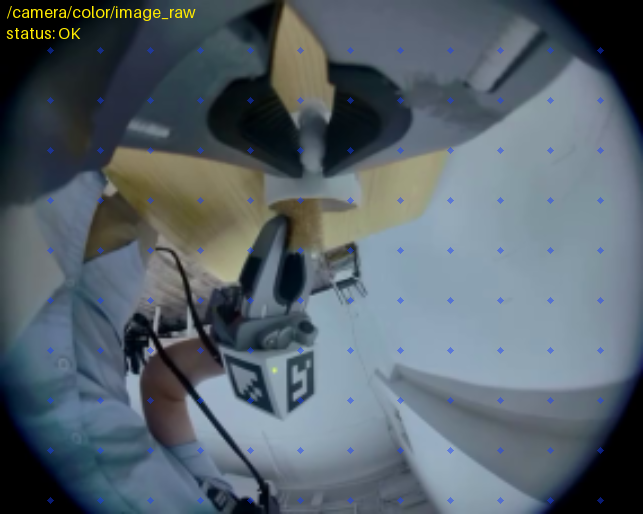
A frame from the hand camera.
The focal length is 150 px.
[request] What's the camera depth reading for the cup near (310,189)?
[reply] 11.2 centimetres
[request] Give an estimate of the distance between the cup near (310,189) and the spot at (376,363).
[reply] 212.3 centimetres
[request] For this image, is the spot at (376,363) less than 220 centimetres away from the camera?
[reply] yes
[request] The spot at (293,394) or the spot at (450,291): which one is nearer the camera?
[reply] the spot at (293,394)
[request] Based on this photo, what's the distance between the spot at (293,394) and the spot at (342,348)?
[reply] 205.6 centimetres
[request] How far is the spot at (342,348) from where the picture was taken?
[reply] 180.1 centimetres
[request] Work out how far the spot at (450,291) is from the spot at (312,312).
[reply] 194.7 centimetres
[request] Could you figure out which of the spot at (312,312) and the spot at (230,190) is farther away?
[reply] the spot at (312,312)
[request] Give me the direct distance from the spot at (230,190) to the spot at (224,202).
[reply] 2.5 centimetres
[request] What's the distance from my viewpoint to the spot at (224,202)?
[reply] 22.2 centimetres
